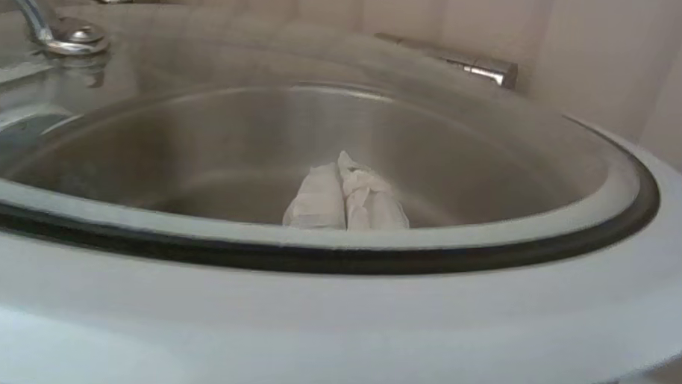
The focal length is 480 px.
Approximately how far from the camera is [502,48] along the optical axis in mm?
367

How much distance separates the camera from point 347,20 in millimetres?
444

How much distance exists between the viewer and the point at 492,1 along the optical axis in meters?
0.36

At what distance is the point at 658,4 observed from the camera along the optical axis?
0.30 meters

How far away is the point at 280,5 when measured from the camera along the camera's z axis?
48.5cm

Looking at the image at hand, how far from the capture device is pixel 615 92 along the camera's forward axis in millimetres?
332

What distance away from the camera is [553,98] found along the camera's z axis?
359 millimetres

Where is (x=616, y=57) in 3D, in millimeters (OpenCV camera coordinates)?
(176, -86, 324)

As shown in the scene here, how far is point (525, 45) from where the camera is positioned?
1.170 ft

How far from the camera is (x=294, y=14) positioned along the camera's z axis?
476 millimetres
